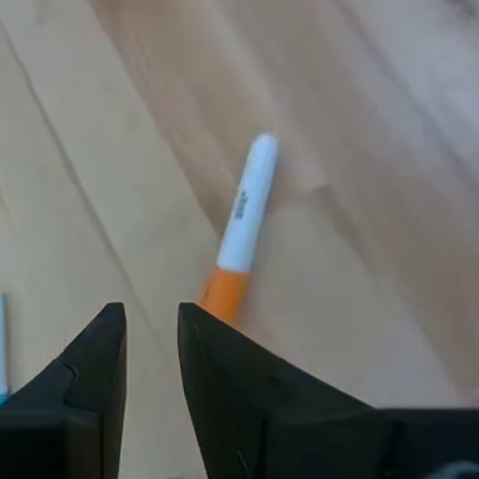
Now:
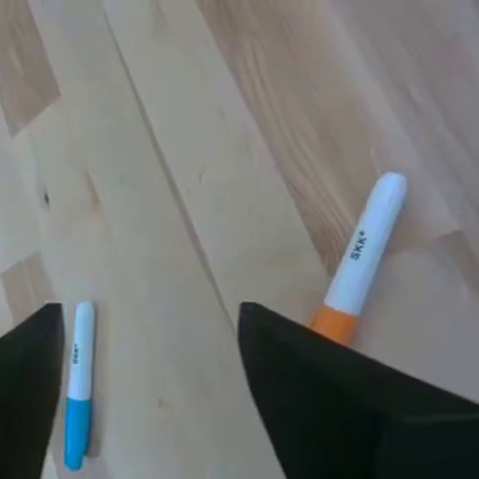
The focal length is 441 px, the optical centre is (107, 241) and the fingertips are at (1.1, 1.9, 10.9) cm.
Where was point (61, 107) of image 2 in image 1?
out of view
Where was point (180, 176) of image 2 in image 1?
[76, 155]
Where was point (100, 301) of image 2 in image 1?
[10, 291]
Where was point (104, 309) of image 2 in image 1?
[15, 298]
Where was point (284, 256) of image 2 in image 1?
[177, 223]
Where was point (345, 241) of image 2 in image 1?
[230, 202]
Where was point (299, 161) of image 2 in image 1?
[184, 131]
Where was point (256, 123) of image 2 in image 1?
[142, 98]
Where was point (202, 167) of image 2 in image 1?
[95, 143]
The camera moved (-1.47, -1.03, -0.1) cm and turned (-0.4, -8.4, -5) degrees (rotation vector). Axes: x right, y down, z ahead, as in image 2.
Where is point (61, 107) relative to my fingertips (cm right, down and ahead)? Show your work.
Match in image 1: out of view, so can't triangulate
Depth by eye ≈ 24.6 cm
Right of the camera = (x - centre x) × depth / focal length = (61 - 107) × 24.6 / 441 = -2.6 cm
Down from the camera = (y - centre y) × depth / focal length = (107 - 241) × 24.6 / 441 = -7.5 cm
Offset = (right, down, depth) - fingertips = (-2.6, -7.5, 24.6) - (1.1, 1.9, 10.9) = (-3.7, -9.4, 13.7) cm
Would closing now pinch that exact spot? no
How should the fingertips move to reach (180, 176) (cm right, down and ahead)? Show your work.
Match in image 1: (76, 155)
Lens distortion: small
Without the rotation = (76, 155) rotated by (0.4, 8.4, 5) degrees = (148, 152)
Shift in x = 148 - 180 = -32 px
Pixels from centre = 148 - 107 = 41 px
Depth = (focal length × move right - pixels from centre × move ahead) / shift = (441 × (-1.47) - 41 × (-0.1)) / (-32) = (-648.27 - (-4.1)) / (-32) = -644.17 / (-32) = 20.1 cm
Right of the camera = (x - centre x) × depth / focal length = (180 - 107) × 20.1 / 441 = 3.3 cm
Down from the camera = (y - centre y) × depth / focal length = (176 - 241) × 20.1 / 441 = -3.0 cm
Offset = (right, down, depth) - fingertips = (3.3, -3.0, 20.1) - (1.1, 1.9, 10.9) = (2.2, -4.9, 9.2) cm
Would closing now pinch that exact spot? no
